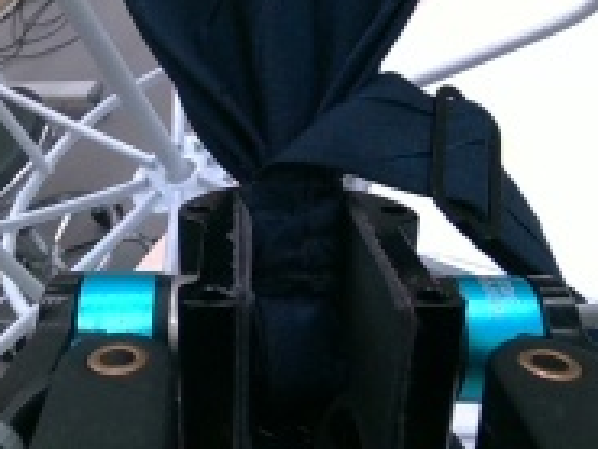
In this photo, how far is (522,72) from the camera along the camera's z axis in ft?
1.514

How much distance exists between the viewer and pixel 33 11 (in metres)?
2.384

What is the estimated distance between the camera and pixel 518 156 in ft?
1.368

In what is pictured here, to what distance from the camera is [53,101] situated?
186.0 centimetres

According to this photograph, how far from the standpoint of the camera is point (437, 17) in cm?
52.6

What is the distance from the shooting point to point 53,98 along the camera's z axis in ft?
6.088

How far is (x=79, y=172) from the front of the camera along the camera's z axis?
5.258ft
